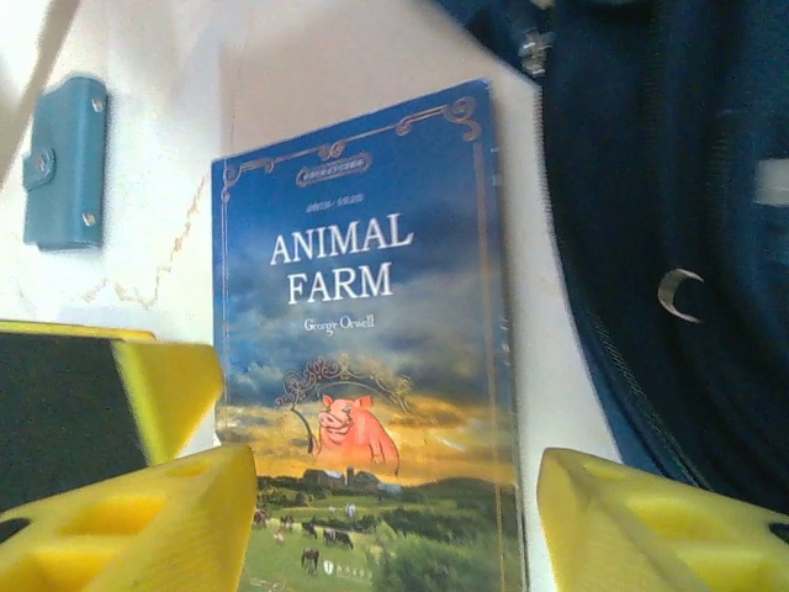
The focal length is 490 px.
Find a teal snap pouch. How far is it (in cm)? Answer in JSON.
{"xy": [64, 160], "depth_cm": 30.1}
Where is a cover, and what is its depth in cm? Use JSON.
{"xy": [370, 370], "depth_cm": 19.5}
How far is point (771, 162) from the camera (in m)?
0.104
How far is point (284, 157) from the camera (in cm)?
22.2
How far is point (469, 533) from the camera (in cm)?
17.0
